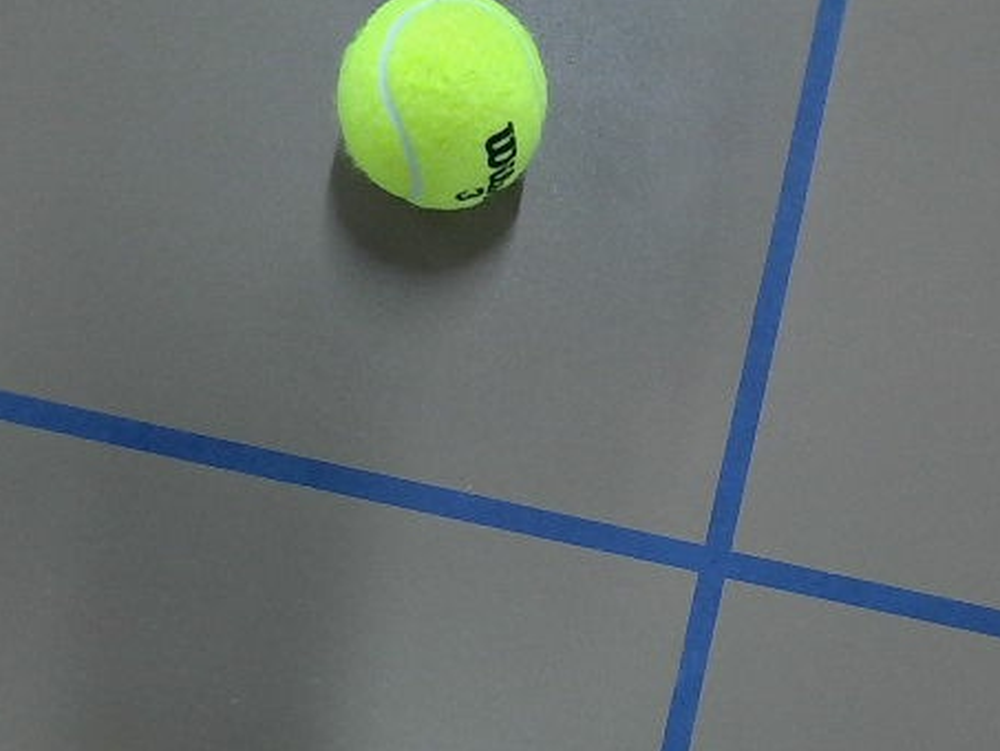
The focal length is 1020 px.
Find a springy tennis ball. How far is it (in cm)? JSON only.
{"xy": [444, 89], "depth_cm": 30.8}
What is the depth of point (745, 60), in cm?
38.0
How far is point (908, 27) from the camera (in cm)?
38.6
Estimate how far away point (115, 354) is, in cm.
35.6
